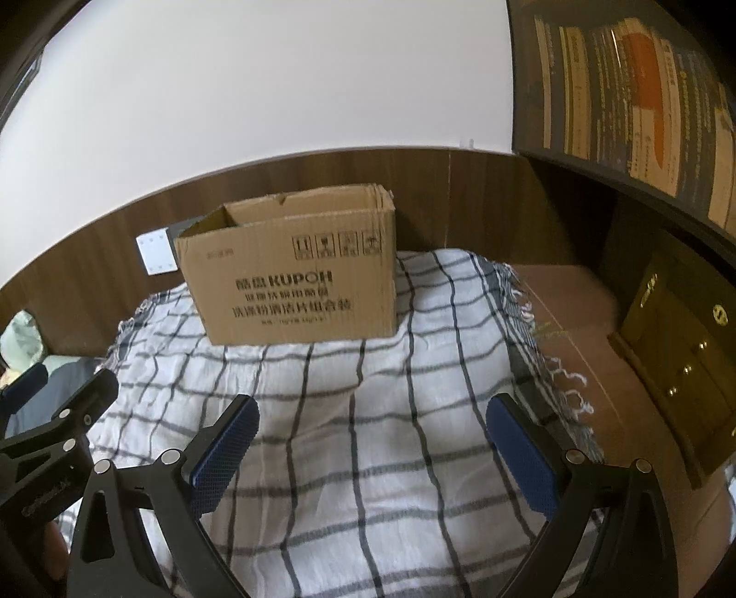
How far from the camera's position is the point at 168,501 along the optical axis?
0.043 metres

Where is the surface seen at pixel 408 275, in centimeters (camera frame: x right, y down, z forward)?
(5.7, -6.2, 42.5)

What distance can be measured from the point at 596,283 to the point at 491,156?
334 millimetres

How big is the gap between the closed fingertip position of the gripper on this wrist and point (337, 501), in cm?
11.8

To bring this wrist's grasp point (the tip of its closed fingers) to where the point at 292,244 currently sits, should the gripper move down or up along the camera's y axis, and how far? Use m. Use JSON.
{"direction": "up", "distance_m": 0.103}

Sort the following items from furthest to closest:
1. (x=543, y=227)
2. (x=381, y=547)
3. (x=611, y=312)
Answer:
(x=543, y=227)
(x=611, y=312)
(x=381, y=547)

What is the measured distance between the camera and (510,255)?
484 mm

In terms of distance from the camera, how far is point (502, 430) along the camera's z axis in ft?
0.290

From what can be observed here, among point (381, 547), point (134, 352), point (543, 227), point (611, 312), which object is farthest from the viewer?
point (543, 227)

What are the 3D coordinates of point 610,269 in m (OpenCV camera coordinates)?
(0.516, -0.102, 0.440)

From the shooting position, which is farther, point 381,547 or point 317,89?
point 317,89

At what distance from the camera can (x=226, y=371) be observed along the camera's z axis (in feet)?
0.956

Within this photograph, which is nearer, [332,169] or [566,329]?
[566,329]

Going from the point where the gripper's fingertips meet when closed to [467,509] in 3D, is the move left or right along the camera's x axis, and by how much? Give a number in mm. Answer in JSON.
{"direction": "right", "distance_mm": 71}

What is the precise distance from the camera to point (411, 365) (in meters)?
0.287

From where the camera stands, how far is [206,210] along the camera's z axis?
40.1 cm

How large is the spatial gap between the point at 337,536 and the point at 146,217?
1.890ft

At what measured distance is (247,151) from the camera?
15.18 inches

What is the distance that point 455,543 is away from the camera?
146mm

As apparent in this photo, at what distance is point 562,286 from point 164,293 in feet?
2.539

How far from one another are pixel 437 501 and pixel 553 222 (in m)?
0.514

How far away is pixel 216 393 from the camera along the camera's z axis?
267 mm

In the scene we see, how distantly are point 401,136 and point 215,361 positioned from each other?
0.430 metres

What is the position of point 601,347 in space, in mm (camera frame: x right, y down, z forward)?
(329, 44, 304)

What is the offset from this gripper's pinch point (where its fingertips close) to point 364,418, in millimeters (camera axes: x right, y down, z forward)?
(-7, 54, 111)

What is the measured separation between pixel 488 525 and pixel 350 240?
0.867ft
